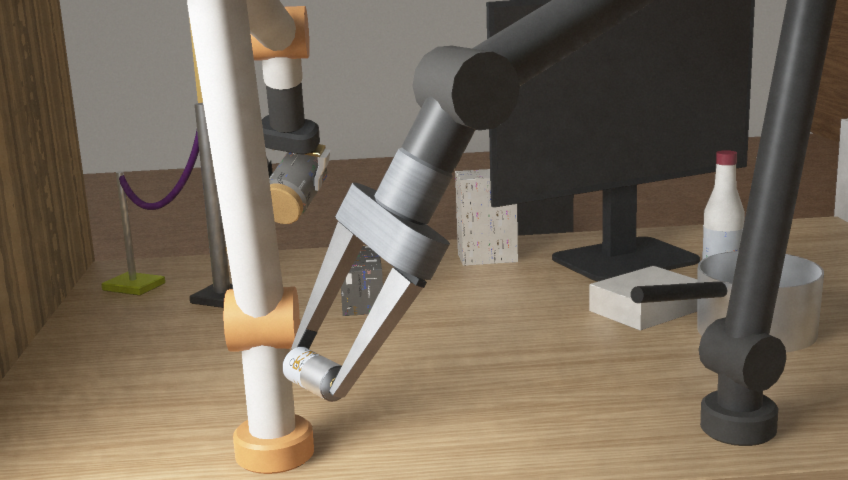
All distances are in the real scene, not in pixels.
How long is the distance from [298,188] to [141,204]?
0.39 m

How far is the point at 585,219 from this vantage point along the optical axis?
4526 mm

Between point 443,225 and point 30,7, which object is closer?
point 30,7

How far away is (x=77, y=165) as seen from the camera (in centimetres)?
187.9

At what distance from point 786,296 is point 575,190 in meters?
0.46

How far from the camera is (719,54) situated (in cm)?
179.7

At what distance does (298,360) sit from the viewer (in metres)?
0.92

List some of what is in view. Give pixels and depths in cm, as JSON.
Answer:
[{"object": "battery", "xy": [311, 371], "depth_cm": 90.2}]

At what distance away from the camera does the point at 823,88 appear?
6.01m

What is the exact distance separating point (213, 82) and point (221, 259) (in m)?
0.76

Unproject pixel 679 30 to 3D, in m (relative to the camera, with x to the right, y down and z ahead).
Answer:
(0.434, -0.356, 1.749)

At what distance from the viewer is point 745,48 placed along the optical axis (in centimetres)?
181.8

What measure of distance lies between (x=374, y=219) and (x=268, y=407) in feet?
1.15

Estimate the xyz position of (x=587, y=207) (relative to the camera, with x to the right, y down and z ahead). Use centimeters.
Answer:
(75.0, -14.9, 472.1)

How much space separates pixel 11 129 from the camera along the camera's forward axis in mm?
1527

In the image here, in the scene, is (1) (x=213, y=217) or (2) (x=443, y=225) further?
(2) (x=443, y=225)

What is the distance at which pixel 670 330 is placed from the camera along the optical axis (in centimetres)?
149.9

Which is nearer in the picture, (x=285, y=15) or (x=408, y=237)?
(x=408, y=237)
